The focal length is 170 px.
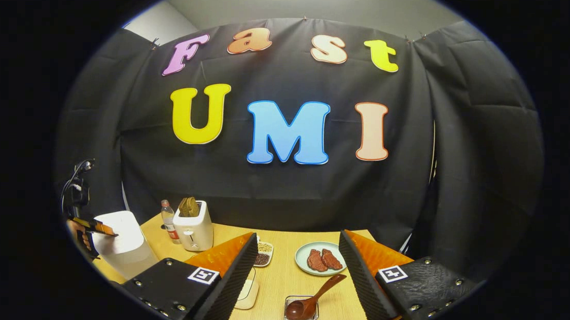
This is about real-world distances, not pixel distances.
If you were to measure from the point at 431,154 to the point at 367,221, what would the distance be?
0.539 metres

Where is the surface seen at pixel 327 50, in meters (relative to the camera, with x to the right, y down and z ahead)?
(0.203, -0.641, 0.651)

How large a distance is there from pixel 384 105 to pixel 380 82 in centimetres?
14.8

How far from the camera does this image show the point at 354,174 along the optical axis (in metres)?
0.697

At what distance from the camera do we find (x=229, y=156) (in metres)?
0.710

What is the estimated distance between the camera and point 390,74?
636 millimetres

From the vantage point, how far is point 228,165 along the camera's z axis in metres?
0.714

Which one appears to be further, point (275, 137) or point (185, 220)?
point (275, 137)

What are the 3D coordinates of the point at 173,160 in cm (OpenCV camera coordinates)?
(-56.8, -0.5, 70.3)

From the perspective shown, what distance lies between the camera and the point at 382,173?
69.2cm

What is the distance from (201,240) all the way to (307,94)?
810 millimetres

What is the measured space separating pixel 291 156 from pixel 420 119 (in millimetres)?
709

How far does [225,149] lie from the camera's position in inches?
27.84

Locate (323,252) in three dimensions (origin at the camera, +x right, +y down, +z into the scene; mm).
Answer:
(135, 390, 514)

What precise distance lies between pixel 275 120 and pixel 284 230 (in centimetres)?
58.3

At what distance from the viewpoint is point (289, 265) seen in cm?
47.3

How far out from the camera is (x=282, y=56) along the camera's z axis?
0.657m

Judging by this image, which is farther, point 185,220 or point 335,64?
point 335,64

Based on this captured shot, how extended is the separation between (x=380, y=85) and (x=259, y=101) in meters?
0.606

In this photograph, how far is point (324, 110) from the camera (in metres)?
0.683

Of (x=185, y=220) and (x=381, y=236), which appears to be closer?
(x=185, y=220)
